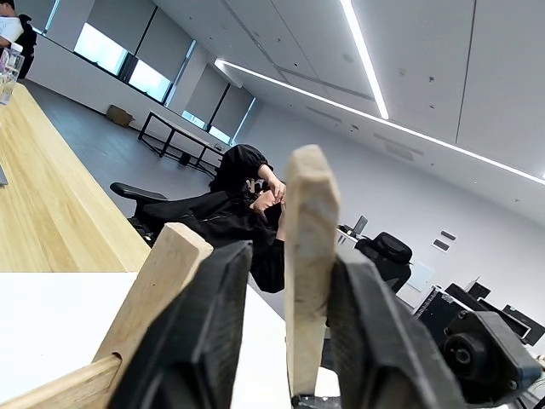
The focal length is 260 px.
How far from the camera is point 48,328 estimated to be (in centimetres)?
32.0

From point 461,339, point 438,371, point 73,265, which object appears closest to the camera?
point 438,371

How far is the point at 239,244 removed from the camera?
8.6 centimetres

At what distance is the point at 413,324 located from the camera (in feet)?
0.196

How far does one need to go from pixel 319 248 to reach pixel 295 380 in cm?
7.0

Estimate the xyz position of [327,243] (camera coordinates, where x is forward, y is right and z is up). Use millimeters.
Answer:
(77, 14, -6)

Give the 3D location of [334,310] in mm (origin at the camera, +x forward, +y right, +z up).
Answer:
(78, 16, -26)

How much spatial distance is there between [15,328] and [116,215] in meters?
0.404

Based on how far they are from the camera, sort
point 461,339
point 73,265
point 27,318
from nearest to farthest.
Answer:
point 461,339 → point 27,318 → point 73,265

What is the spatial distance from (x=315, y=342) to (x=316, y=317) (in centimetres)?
1.4

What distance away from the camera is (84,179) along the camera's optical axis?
75.8cm

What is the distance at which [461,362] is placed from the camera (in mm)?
187

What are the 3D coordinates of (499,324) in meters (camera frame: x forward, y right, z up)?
(0.195, 0.167, -0.076)

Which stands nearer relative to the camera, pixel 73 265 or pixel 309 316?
pixel 309 316

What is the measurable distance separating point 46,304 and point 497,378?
1.629 ft

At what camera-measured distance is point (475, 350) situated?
7.16 inches

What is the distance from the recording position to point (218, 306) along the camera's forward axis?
6.2 cm

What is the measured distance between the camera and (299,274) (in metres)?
0.081

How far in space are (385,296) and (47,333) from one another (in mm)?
415

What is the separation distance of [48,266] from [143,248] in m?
0.187

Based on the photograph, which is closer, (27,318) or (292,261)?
(292,261)

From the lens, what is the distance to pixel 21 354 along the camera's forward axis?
0.907 ft

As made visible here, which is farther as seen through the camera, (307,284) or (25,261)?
(25,261)
